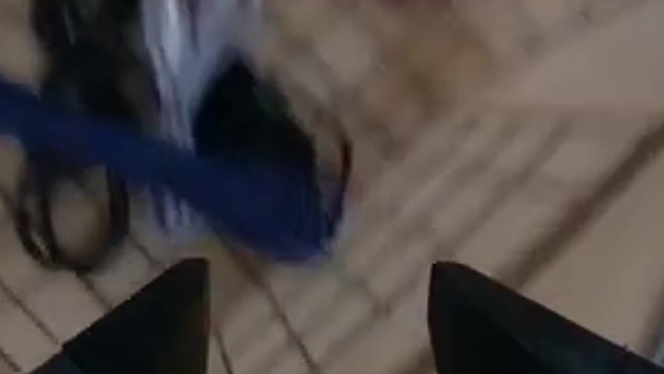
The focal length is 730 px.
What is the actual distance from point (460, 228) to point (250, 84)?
104mm

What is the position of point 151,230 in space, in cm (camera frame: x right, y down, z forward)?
(-7.2, 1.8, 28.7)

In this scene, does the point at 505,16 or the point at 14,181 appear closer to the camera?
the point at 14,181

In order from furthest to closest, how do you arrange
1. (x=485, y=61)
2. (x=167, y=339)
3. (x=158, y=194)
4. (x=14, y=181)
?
(x=485, y=61)
(x=14, y=181)
(x=158, y=194)
(x=167, y=339)

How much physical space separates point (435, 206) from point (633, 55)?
0.344 ft

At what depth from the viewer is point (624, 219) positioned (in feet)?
1.036

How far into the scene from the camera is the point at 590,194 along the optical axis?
0.313 metres

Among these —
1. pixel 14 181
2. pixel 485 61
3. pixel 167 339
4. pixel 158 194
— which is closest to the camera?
pixel 167 339

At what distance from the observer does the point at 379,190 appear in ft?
0.985

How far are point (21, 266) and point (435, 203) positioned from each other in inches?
6.65

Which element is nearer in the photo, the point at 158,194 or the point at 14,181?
the point at 158,194

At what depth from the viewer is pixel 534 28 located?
0.309 m

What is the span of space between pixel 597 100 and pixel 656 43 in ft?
0.114

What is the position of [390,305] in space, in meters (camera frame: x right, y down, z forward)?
(0.023, 0.048, 0.302)

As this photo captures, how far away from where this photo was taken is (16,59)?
27.8 cm

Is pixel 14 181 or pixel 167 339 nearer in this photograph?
pixel 167 339

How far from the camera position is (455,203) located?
0.305 m

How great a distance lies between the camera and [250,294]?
294mm

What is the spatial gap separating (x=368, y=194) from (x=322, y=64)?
5.6 centimetres

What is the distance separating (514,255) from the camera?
30.9 centimetres

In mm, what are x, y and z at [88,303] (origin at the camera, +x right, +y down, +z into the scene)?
(-98, 46, 285)

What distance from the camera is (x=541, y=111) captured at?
0.310 m

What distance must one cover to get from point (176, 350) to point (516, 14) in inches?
10.32
